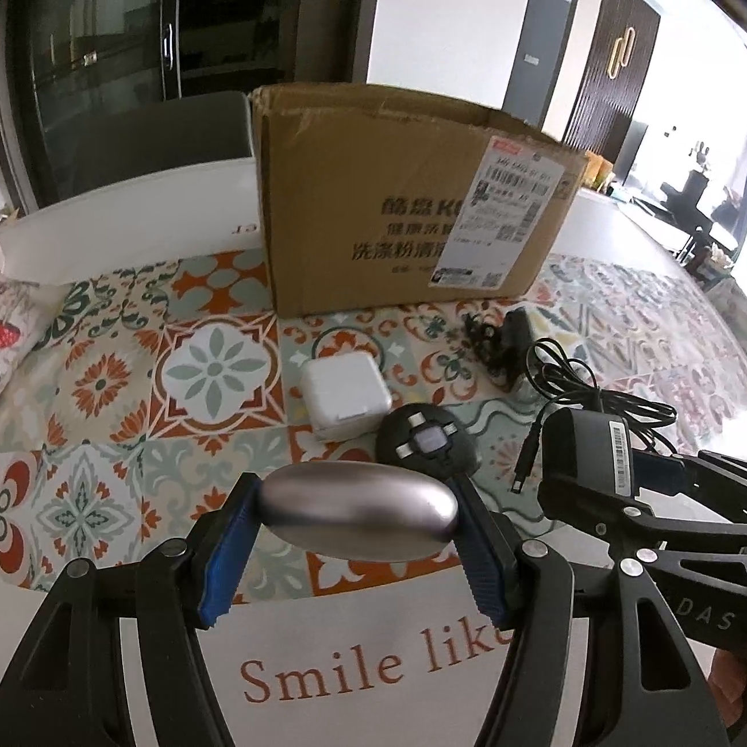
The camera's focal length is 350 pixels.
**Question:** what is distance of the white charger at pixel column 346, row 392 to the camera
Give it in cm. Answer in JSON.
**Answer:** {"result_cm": 19.5}

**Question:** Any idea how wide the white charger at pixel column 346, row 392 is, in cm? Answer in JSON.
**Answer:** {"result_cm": 4.6}

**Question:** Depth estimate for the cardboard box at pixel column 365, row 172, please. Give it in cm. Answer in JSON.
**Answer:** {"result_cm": 17.0}

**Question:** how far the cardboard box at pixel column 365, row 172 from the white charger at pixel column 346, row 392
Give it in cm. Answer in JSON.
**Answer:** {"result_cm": 12.5}

